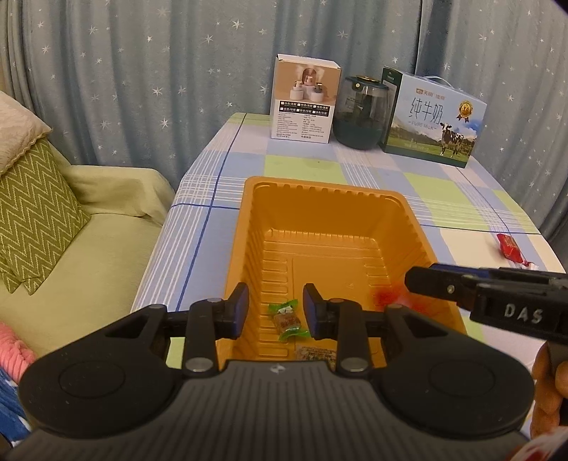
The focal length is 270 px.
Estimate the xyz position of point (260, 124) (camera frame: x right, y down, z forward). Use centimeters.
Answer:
(-4.3, -25.6, 64.6)

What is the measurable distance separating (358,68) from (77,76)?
3.146 feet

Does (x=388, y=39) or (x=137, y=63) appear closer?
(x=388, y=39)

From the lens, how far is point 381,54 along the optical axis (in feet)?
1.881

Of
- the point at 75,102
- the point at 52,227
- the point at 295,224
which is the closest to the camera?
the point at 295,224

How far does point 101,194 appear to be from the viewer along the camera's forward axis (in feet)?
2.588

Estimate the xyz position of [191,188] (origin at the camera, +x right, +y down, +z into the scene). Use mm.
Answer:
(-139, -58, 410)

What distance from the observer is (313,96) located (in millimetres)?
518

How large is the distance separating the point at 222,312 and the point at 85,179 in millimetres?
946

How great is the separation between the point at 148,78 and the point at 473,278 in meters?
0.891

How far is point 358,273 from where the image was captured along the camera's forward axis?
0.312m

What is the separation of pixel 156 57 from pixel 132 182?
0.404m

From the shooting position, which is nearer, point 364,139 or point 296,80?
point 296,80

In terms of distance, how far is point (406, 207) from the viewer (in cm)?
31.9

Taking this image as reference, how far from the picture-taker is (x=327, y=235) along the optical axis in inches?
14.09

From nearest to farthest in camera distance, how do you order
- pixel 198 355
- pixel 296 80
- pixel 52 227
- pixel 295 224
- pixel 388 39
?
1. pixel 198 355
2. pixel 295 224
3. pixel 296 80
4. pixel 388 39
5. pixel 52 227

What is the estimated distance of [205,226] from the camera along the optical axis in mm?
352

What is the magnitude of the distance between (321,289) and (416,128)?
491 mm

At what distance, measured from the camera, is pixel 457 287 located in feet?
0.426

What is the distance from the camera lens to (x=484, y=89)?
0.599m

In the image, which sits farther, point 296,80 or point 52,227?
point 52,227

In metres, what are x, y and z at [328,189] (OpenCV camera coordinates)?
(0.064, -0.045, 0.329)

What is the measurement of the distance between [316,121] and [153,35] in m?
0.558
